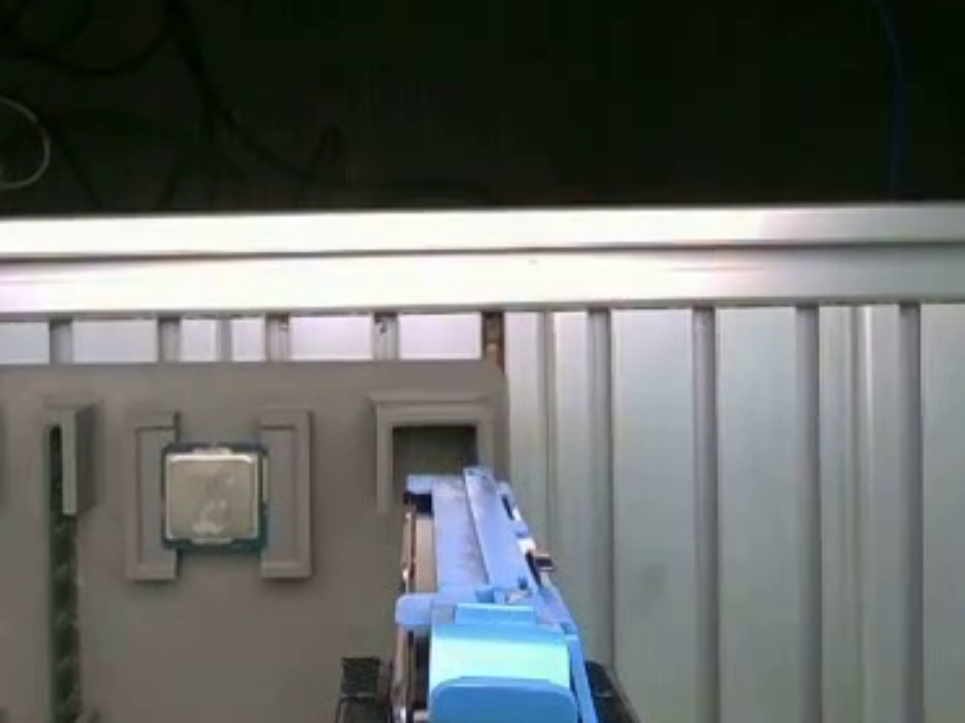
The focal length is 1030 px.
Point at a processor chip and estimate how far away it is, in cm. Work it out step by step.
Pixel: (211, 485)
Edges: (214, 446), (214, 547)
Size in the image = 547 - 446 = 101 px
Physical size ~ 3.6 cm
Depth = focal length * physical size / size in the image = 1030 * 3.6 / 101 = 36.7 cm
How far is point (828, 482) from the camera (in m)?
0.390
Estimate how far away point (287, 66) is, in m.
1.212
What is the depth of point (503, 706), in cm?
12.4
